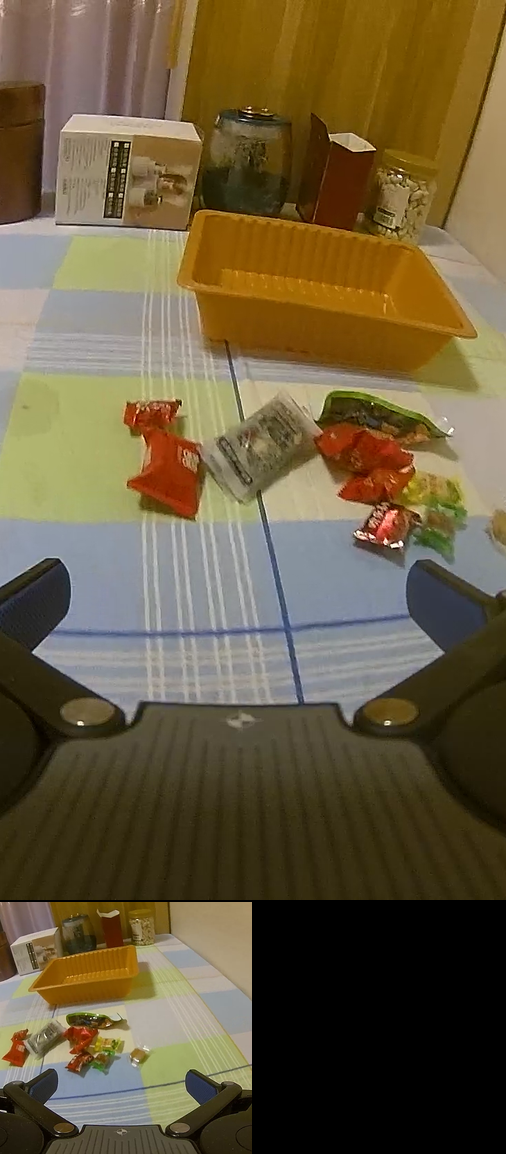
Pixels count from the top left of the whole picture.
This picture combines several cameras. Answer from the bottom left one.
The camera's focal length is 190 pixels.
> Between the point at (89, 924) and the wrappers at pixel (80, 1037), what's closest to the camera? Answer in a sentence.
It looks like the wrappers at pixel (80, 1037) is nearer.
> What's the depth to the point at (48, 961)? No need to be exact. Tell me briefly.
67cm from the camera.
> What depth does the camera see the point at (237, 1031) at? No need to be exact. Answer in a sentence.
The camera is 33cm from the point at (237, 1031).
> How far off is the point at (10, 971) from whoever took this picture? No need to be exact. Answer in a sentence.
Its depth is about 69cm.
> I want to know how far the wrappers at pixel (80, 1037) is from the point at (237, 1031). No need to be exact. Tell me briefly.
Roughly 29cm in a straight line.
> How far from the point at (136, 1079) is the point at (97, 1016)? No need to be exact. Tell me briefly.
Roughly 15cm in a straight line.
